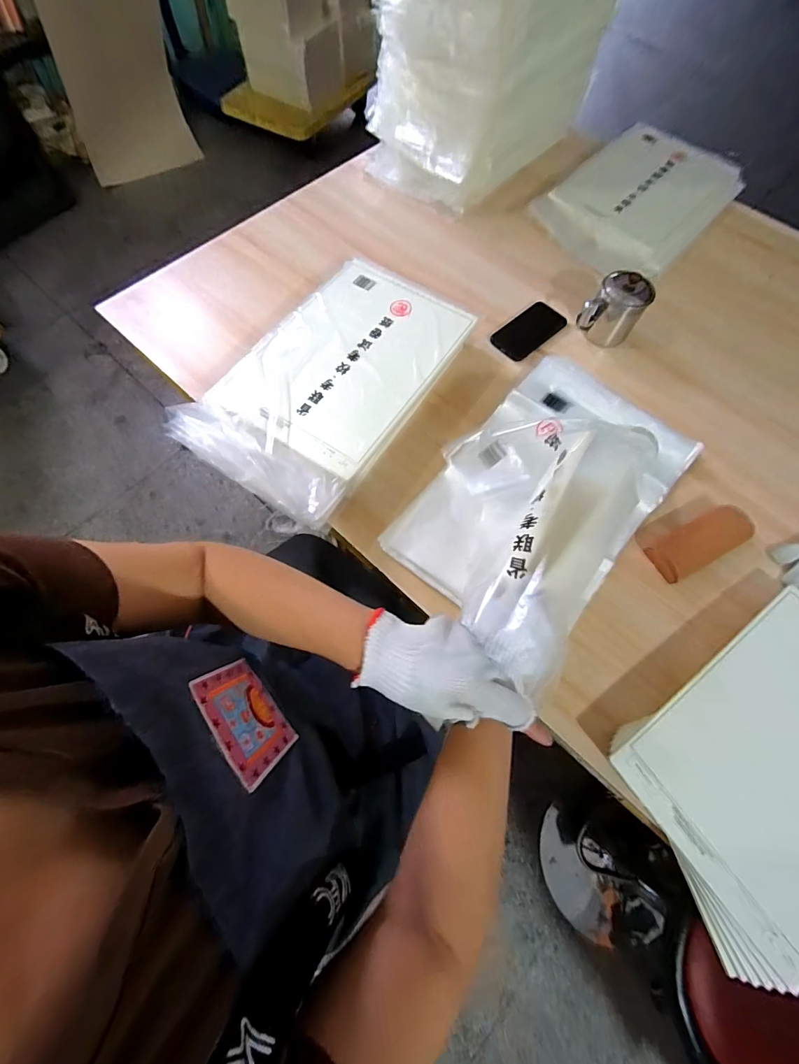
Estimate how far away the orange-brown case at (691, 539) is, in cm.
59.7
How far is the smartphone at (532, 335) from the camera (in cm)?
76.8
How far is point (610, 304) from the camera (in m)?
0.67
